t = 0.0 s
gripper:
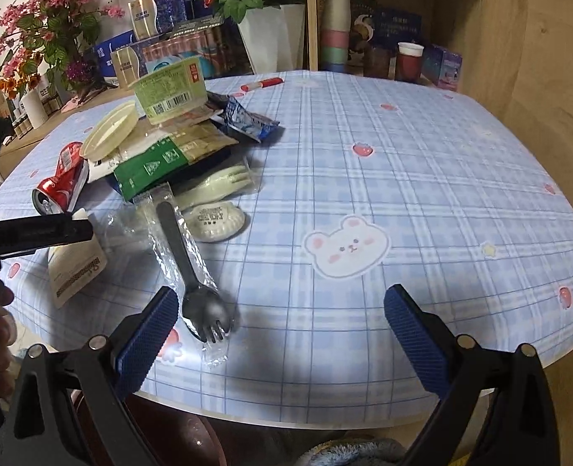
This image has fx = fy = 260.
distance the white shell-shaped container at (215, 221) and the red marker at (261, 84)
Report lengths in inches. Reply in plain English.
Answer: As the crow flies, the white shell-shaped container at (215, 221) to the red marker at (261, 84) is 14.4 inches.
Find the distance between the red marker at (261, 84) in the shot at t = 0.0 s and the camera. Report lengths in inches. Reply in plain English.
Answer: The red marker at (261, 84) in the shot at t = 0.0 s is at a depth of 17.3 inches.
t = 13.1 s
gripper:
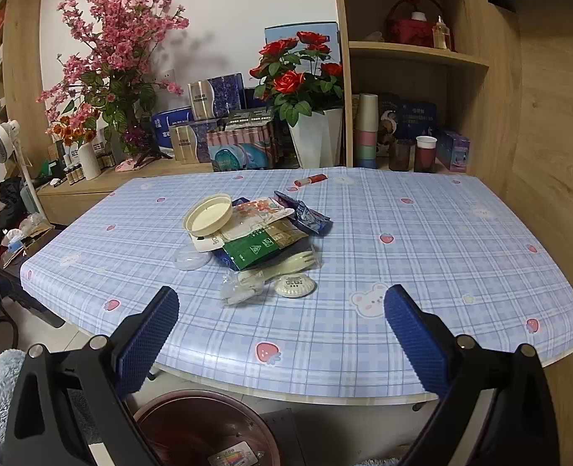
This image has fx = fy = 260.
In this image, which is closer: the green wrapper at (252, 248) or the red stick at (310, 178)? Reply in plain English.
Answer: Of the green wrapper at (252, 248) and the red stick at (310, 178), the one in front from the camera's view is the green wrapper.
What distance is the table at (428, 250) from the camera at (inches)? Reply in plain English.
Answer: In camera coordinates, the table at (428, 250) has a depth of 15.1 inches.
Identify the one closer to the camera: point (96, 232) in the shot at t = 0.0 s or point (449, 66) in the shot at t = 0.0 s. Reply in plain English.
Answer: Of point (449, 66) in the shot at t = 0.0 s and point (96, 232) in the shot at t = 0.0 s, the one nearer the lens is point (96, 232) in the shot at t = 0.0 s.
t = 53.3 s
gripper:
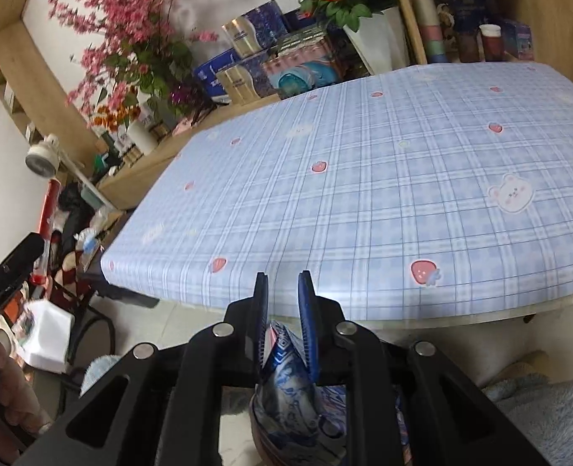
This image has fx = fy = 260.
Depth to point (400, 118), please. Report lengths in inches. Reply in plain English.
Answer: The distance between the lens and point (400, 118) is 15.1 inches.
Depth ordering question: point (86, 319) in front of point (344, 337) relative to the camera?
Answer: No
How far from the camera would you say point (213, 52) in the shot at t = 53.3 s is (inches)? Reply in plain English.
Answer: Point (213, 52) in the shot at t = 53.3 s has a depth from the camera of 37.0 inches.
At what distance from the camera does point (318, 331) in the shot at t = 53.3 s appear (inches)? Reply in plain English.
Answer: Point (318, 331) in the shot at t = 53.3 s has a depth from the camera of 3.2 inches.
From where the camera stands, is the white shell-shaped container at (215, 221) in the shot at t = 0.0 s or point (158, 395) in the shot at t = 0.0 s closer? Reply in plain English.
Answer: Of point (158, 395) in the shot at t = 0.0 s and the white shell-shaped container at (215, 221) in the shot at t = 0.0 s, the one nearer the lens is point (158, 395) in the shot at t = 0.0 s.
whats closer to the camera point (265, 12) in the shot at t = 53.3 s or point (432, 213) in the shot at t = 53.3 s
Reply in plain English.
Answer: Between point (265, 12) in the shot at t = 53.3 s and point (432, 213) in the shot at t = 53.3 s, the one more in the foreground is point (432, 213) in the shot at t = 53.3 s.
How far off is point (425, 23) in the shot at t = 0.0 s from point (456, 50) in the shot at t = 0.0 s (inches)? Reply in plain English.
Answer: Straight-line distance, point (456, 50) in the shot at t = 0.0 s to point (425, 23) in the shot at t = 0.0 s: 7.8 inches.
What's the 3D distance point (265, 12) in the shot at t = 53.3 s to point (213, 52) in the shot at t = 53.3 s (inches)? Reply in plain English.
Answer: Between point (265, 12) in the shot at t = 53.3 s and point (213, 52) in the shot at t = 53.3 s, the distance is 17.0 inches.
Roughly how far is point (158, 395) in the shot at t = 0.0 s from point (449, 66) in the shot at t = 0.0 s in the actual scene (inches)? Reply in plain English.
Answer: The 3D distance between point (158, 395) in the shot at t = 0.0 s and point (449, 66) in the shot at t = 0.0 s comes to 33.1 inches.
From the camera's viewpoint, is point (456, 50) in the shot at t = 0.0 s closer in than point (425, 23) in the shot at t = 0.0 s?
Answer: Yes
